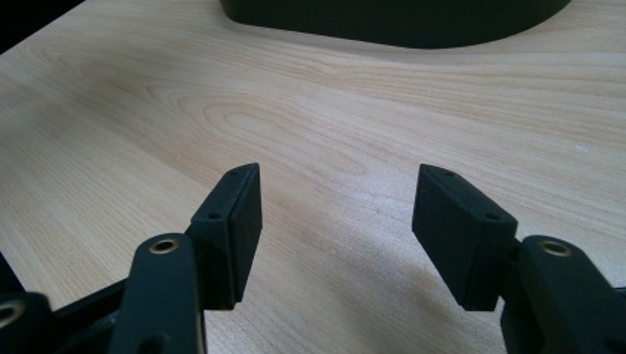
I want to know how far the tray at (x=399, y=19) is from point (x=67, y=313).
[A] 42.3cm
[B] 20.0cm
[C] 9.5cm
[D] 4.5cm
B
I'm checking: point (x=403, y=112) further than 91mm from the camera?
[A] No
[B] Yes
B
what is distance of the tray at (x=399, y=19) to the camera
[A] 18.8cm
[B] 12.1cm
A
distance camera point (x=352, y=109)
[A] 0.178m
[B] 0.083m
A
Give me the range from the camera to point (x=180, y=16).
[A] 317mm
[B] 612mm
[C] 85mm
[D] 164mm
A
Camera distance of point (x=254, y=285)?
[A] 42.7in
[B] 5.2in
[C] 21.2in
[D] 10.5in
B
